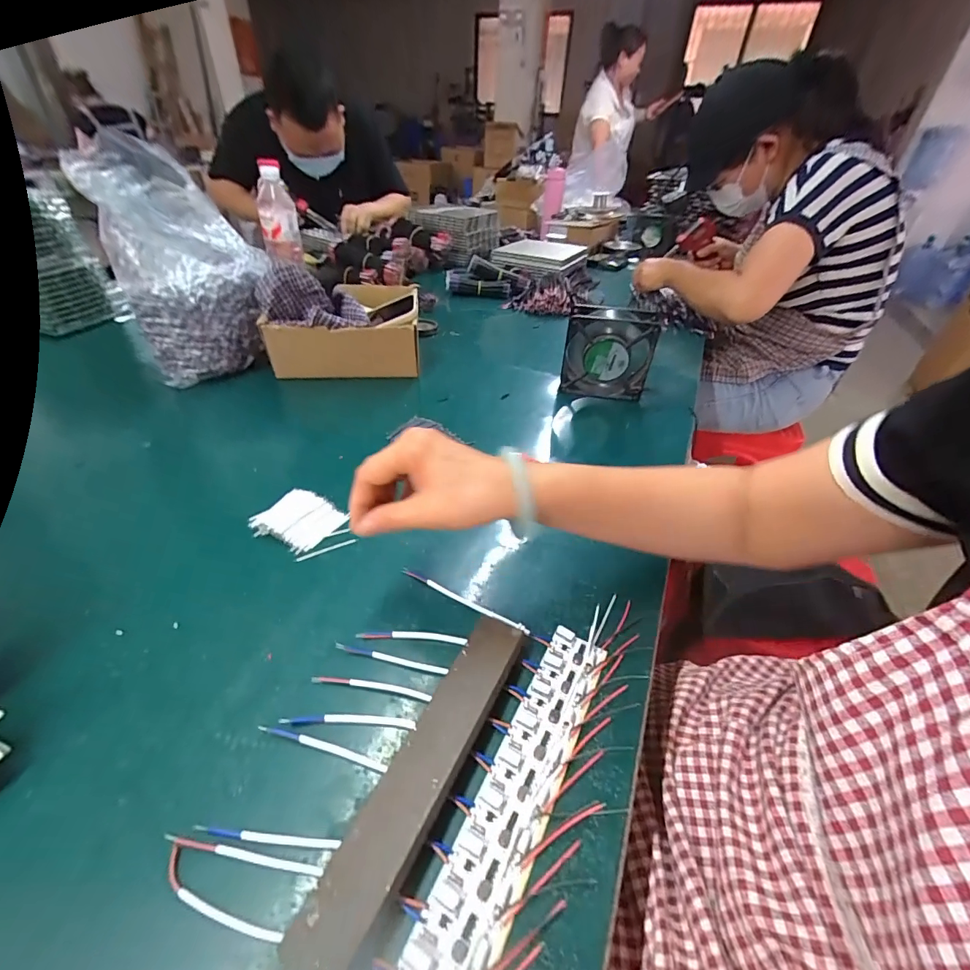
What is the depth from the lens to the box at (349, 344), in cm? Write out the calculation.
Edge pixels: (260, 334), (418, 332)
True size parallel to the image plane ≈ 24.6 cm
Size in pixels = √((418 − 260)² + (334 − 332)²) = 158 px
Focal length ≈ 430 px
Depth = focal length × true size / size in pixels = 430 × 24.6 / 158 = 66.9 cm
